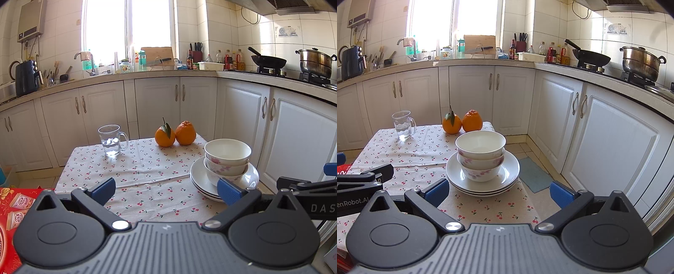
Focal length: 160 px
### In terms of distance from the camera, by what margin does pixel (554, 38) exceed pixel (586, 59) (inches)? Use a full sentence.
The depth of pixel (554, 38) exceeds that of pixel (586, 59) by 19.2 inches.

### Is the cherry-print tablecloth at (410, 151) further back in the scene than pixel (453, 19)? (yes/no)
No.

### What's the distance from my viewpoint to pixel (578, 30) (inches)? Use a full sentence.
From where the picture was taken, pixel (578, 30) is about 47.1 inches away.

### Depth of pixel (495, 111) from the viewer (inches)? Use a full sentence.
Pixel (495, 111) lies at roughly 55.8 inches from the camera.

### Find the distance between pixel (380, 133) and the camera. Measure in inches. Use a full sentence.
The camera's distance to pixel (380, 133) comes out to 22.8 inches.

### Depth reading at pixel (478, 162) (inches)? Use a full sentence.
The range from the camera to pixel (478, 162) is 12.4 inches.

### Distance of the cherry-print tablecloth at (410, 151) relative to pixel (380, 133) (inches)? Tell me briefly.
Straight-line distance, pixel (380, 133) to the cherry-print tablecloth at (410, 151): 11.2 inches.

